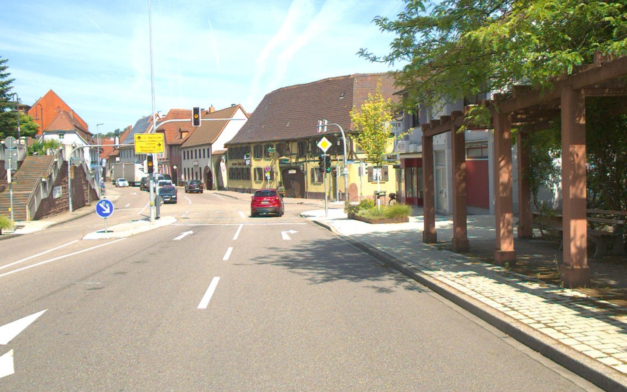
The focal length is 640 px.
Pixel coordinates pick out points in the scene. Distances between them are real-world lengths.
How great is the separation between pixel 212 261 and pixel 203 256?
4.02ft

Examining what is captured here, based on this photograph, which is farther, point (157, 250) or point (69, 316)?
point (157, 250)

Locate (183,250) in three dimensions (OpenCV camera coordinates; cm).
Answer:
(-341, 136, 1673)

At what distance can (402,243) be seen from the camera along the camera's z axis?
16.7 m

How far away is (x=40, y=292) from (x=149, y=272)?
259 centimetres

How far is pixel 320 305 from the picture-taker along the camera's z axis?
855 centimetres

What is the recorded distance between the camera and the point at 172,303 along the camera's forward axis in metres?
8.64

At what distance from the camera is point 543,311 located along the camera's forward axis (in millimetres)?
7505

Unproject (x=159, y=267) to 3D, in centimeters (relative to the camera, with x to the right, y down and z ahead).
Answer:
(-310, 137, 1279)

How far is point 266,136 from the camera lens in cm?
7326

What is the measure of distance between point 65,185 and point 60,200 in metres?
3.66

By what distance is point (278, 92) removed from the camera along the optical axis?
252 ft

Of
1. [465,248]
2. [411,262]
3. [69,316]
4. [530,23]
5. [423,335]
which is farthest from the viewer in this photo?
[465,248]

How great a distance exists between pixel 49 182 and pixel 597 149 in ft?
131

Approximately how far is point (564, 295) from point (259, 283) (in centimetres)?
475

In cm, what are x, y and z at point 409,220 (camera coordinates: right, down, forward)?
(388, 95, 2583)

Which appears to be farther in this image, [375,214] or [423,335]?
[375,214]

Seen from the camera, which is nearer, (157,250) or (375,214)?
(157,250)

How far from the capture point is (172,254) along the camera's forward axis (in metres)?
15.5

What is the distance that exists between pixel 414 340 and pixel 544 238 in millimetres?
10838

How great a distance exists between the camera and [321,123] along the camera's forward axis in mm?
54866

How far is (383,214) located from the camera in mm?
26714

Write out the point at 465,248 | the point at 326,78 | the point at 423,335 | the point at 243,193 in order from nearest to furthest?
the point at 423,335 < the point at 465,248 < the point at 326,78 < the point at 243,193
